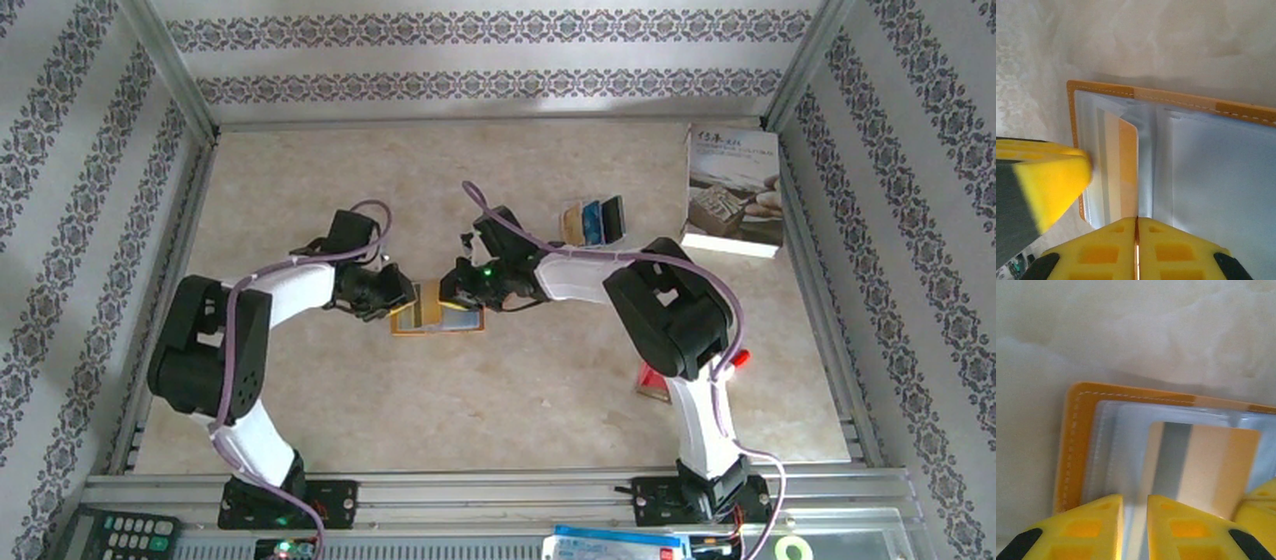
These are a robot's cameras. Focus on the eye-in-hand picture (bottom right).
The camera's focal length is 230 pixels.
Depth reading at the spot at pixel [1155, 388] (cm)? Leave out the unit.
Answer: 10
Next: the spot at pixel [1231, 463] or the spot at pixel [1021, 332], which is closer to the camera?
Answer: spot at pixel [1021, 332]
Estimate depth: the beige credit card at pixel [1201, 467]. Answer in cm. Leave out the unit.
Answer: 11
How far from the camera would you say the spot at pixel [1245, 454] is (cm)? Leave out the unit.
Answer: 13
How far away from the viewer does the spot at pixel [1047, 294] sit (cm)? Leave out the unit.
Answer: 7
